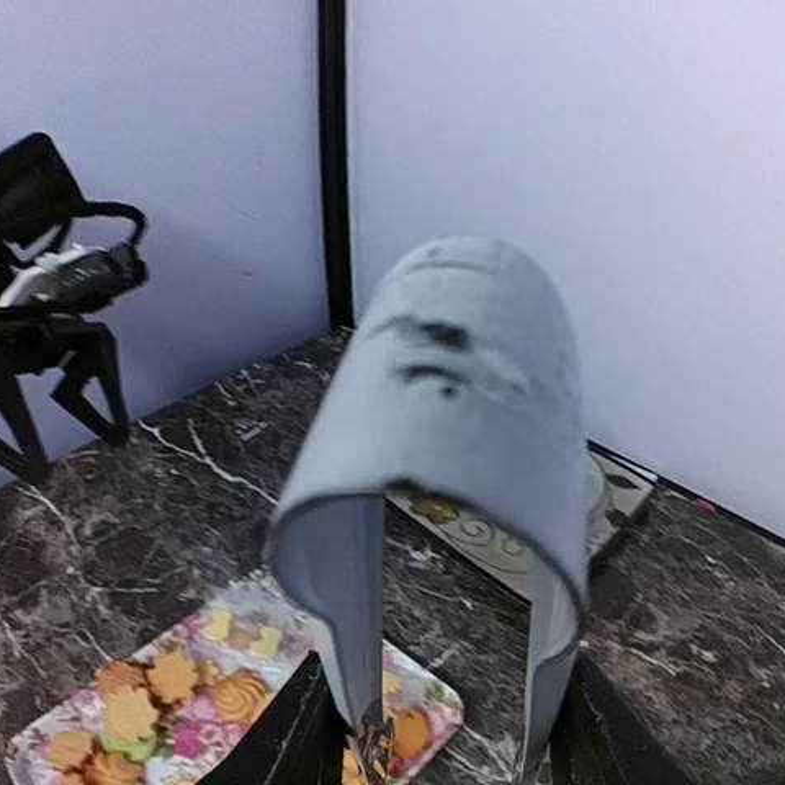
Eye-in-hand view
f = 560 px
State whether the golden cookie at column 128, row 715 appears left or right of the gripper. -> Left.
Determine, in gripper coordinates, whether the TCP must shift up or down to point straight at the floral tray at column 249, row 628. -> Down.
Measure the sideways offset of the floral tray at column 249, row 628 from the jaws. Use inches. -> Left by 6.1 inches.
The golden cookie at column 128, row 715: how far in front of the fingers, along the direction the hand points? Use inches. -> About 4.5 inches.
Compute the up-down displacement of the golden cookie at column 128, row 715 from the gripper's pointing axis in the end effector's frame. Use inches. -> Down by 9.6 inches.
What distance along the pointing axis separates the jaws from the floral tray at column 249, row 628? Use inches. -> About 8.4 inches.
